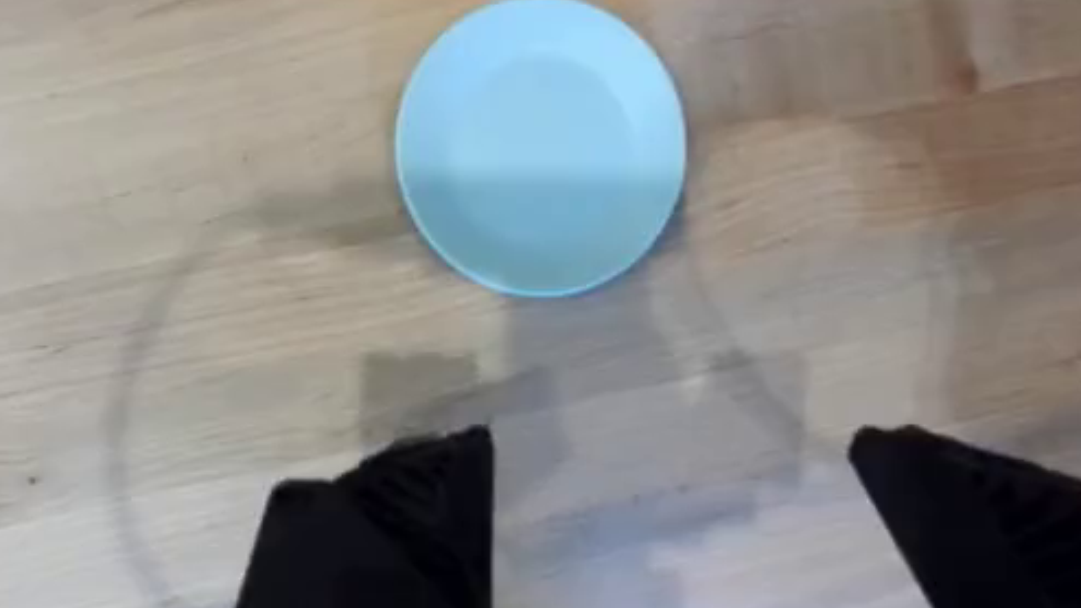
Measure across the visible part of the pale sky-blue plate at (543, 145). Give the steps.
Actual size ~ 11.5 cm
Edge pixels: (394, 146), (686, 146)
Apparent size = 686 - 394 = 292 px
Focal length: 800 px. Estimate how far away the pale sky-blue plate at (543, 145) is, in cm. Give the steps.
Depth = focal length * actual size / apparent size = 800 * 11.5 / 292 = 31.5 cm
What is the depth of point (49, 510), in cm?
32.8
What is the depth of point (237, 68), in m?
0.31
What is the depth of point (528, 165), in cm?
31.7
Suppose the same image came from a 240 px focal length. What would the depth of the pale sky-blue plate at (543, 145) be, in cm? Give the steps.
Depth = focal length * actual size / apparent size = 240 * 11.5 / 292 = 9.5 cm
